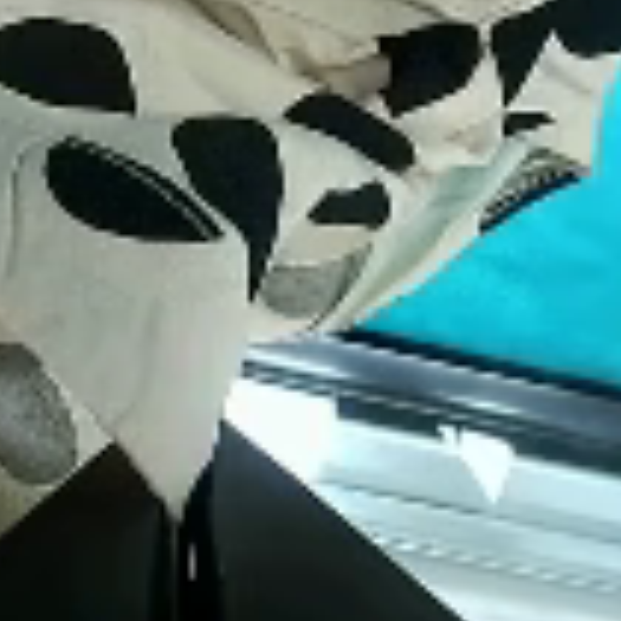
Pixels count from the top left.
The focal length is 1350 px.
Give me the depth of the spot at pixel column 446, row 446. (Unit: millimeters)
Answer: Approximately 398 mm
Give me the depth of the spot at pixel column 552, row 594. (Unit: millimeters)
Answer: Approximately 420 mm
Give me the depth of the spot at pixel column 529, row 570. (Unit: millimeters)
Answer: Approximately 417 mm
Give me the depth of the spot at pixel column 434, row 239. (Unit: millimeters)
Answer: Approximately 349 mm
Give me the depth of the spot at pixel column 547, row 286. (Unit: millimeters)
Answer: Approximately 378 mm
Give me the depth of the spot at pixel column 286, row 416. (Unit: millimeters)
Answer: Approximately 391 mm
